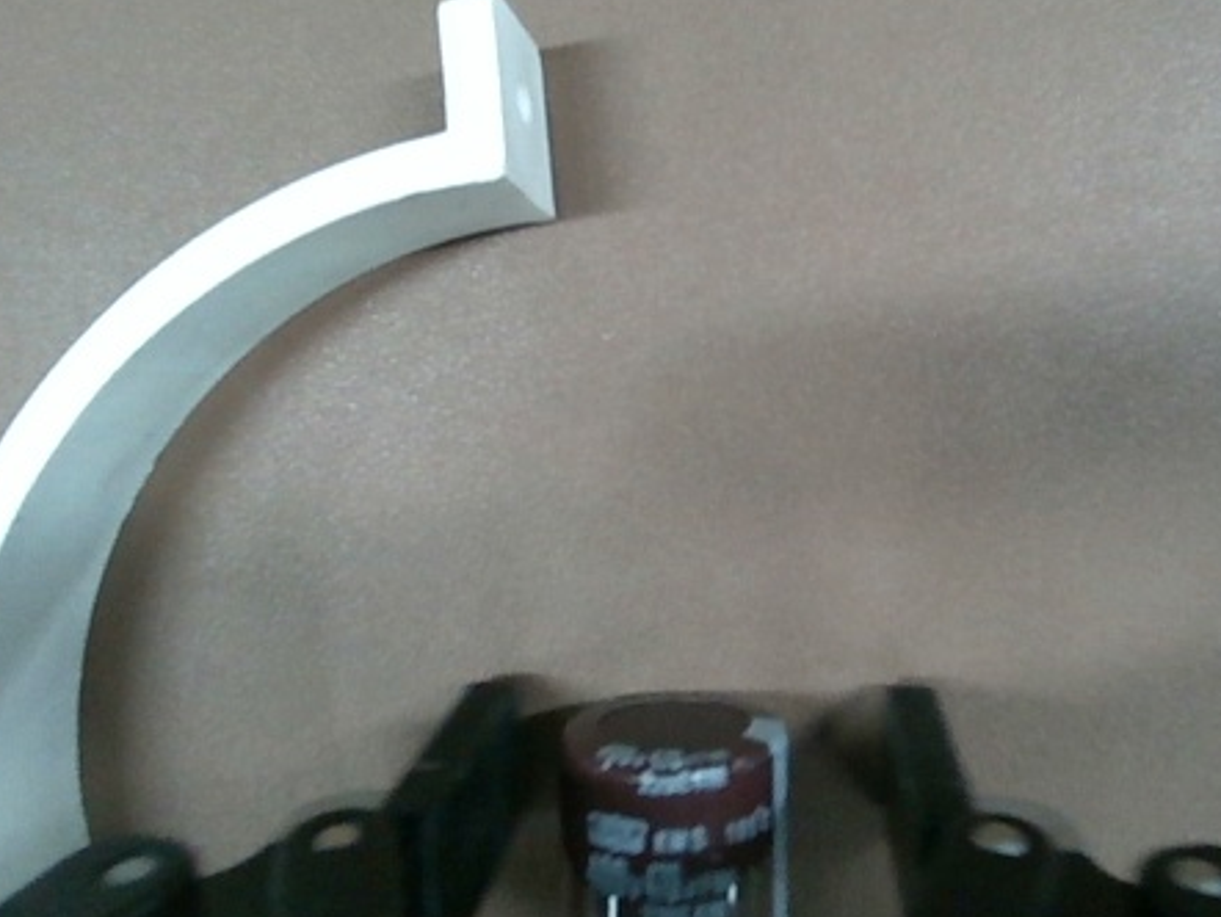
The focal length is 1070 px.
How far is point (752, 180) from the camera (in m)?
0.156
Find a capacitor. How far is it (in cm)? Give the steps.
Position in the image: (678, 841)
Endpoints: (570, 858), (785, 858)
Size in pixels = 785 − 570 = 215 px
Actual size ≈ 2.8 cm
Distance = focal length × actual size / size in pixels = 1070 × 2.8 / 215 = 13.9 cm
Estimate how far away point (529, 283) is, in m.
0.156
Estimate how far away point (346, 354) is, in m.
0.156
